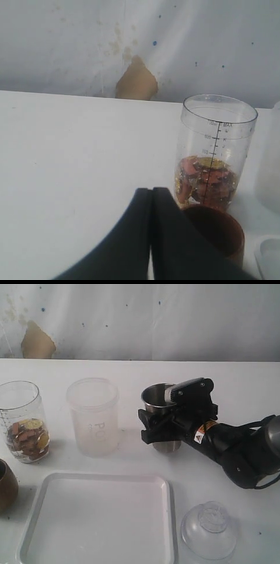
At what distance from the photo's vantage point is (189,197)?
1.179 feet

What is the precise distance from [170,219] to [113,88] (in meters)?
0.703

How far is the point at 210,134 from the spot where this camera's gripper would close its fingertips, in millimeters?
197

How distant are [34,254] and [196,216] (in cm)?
18.0

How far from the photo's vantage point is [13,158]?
478 mm

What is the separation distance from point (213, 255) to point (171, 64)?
700 mm

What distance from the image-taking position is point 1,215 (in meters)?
0.370

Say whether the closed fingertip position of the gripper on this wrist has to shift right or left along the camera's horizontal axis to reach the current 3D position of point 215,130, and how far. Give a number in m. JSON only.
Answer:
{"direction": "right", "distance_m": 0.074}

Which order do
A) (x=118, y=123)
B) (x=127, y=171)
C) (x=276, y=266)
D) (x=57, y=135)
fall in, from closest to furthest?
1. (x=276, y=266)
2. (x=127, y=171)
3. (x=57, y=135)
4. (x=118, y=123)

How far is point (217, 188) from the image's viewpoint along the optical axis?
34.1cm

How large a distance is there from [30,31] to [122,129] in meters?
0.357

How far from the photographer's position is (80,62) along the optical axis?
29.06 inches

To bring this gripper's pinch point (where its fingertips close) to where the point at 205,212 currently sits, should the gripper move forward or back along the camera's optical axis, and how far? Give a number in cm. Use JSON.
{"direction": "forward", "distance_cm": 17.2}

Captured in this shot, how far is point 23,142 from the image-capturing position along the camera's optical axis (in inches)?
20.67

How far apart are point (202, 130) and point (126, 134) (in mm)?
288

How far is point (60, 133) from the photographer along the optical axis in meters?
0.560

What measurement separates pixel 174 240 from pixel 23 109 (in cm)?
63.6

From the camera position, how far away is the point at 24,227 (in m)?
0.355

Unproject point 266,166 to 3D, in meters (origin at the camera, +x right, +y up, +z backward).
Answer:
(0.176, -0.037, -0.401)

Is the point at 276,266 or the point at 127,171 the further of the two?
the point at 127,171

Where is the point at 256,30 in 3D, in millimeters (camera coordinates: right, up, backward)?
(283, 267, -684)

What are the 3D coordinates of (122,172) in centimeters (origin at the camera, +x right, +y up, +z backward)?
(-2.7, -5.3, -46.3)

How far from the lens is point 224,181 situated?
33.8cm

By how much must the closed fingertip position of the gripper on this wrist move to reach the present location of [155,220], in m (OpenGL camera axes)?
(0.000, 0.000, 0.024)

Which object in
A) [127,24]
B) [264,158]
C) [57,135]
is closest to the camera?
[264,158]

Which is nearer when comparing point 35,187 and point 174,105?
point 35,187

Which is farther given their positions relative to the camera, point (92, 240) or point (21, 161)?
point (21, 161)
